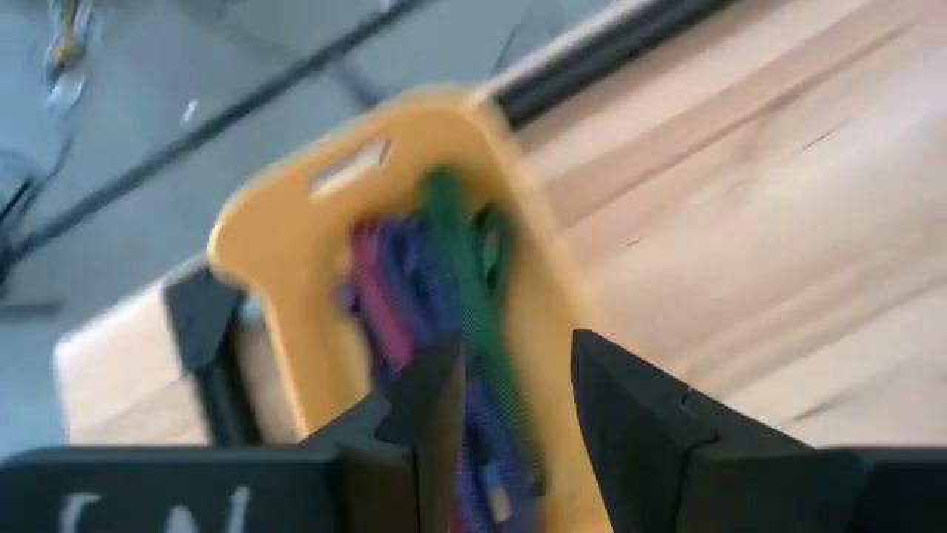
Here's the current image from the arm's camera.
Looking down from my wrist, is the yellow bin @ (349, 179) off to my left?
yes
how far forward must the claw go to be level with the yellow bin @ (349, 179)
149 mm
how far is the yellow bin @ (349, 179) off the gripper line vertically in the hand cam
up 16 mm
